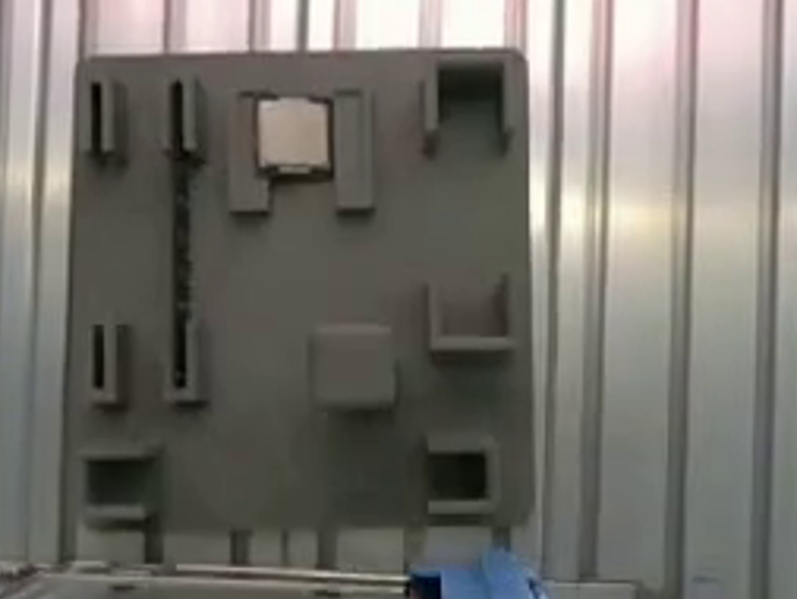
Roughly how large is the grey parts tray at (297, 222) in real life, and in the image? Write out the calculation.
Real size ≈ 21.4 cm
Edge pixels: (299, 55), (299, 524)
Size in the image = 524 - 55 = 469 px
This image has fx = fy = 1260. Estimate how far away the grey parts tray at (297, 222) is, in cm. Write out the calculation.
Distance from the camera = focal length × real size / size in the image = 1260 × 21.4 / 469 = 57.5 cm
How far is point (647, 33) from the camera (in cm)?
58.4
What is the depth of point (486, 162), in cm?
57.1
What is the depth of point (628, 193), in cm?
58.2
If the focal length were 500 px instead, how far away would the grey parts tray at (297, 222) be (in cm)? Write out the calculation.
Distance from the camera = focal length × real size / size in the image = 500 × 21.4 / 469 = 22.8 cm
